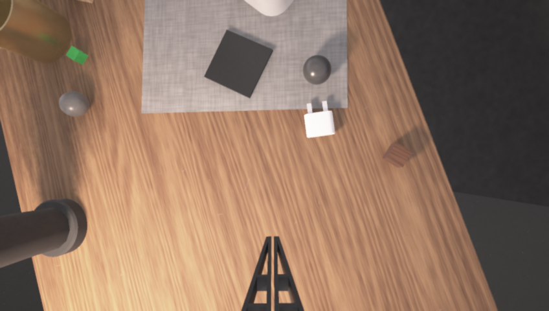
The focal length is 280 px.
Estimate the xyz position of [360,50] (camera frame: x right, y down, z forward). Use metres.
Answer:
(0.124, -0.152, 0.403)

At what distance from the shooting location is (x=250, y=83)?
41.7cm

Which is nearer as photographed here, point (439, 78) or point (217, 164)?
point (217, 164)

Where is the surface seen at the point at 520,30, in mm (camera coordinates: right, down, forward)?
(545, -277, 618)

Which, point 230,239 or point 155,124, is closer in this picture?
point 230,239

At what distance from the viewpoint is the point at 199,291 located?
420mm

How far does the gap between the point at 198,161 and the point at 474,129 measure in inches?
35.57

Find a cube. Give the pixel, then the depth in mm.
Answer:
(397, 155), 366 mm

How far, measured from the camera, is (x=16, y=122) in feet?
1.583

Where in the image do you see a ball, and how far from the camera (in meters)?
(316, 69), 0.370 meters

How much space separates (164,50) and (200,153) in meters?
0.177

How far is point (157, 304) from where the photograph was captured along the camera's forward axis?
0.429 m

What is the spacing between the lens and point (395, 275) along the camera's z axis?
38.1 cm

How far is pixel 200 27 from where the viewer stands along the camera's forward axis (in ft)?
1.442

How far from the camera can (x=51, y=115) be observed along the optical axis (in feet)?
1.552

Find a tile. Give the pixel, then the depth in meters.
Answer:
(238, 63), 0.421 meters

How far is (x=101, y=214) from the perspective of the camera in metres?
0.450

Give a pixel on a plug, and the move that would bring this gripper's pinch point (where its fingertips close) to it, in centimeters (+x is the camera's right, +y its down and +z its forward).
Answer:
(319,122), offset (6.4, -8.7, 25.7)

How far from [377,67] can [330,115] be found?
0.099 metres

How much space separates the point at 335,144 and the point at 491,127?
2.269 ft

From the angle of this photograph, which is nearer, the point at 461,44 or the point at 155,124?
the point at 155,124
